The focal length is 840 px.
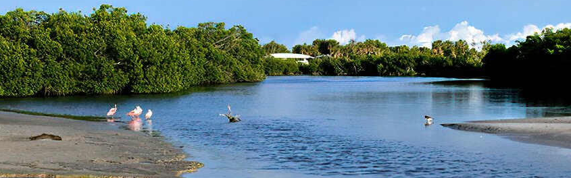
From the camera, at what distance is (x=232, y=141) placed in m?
21.8

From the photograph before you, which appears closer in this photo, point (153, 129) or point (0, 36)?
point (153, 129)

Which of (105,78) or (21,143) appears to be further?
(105,78)

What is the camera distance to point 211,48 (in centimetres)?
7683

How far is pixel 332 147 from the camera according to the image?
20008mm

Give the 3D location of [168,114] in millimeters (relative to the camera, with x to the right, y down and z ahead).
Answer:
(-4609, 1036, 33618)

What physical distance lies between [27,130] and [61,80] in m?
29.9

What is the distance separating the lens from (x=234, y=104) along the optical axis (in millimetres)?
42563

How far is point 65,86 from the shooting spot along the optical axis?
170ft

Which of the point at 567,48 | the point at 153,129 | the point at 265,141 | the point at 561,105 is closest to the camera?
the point at 265,141

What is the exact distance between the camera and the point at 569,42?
243 ft

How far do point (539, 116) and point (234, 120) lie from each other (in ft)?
36.3

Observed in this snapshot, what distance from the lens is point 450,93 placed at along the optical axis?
53509mm

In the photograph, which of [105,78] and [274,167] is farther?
[105,78]

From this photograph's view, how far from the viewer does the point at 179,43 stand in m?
65.1

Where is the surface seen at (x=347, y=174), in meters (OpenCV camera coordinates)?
(1.10, 1.52, 14.81)

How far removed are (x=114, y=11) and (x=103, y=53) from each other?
255 inches

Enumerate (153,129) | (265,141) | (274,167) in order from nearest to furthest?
(274,167) < (265,141) < (153,129)

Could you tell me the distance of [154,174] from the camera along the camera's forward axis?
14.2 metres

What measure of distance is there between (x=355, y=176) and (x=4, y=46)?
124ft

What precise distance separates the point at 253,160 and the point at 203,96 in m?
35.6

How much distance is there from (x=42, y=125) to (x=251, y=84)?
54683 millimetres

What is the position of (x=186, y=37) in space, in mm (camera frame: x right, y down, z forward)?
(-8397, -4401, 72821)
